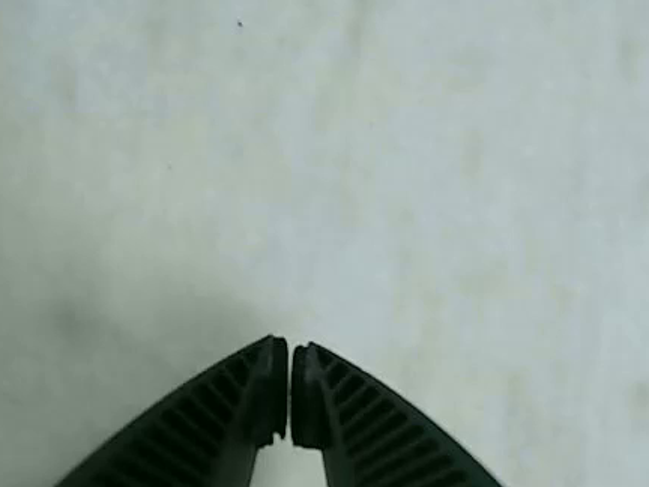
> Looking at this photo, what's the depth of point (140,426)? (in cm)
10.2cm
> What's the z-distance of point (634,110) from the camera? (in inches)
6.3in
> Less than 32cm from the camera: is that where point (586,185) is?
yes
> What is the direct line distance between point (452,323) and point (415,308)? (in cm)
0.9cm
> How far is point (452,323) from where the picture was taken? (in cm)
15.5cm
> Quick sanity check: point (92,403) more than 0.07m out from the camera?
yes
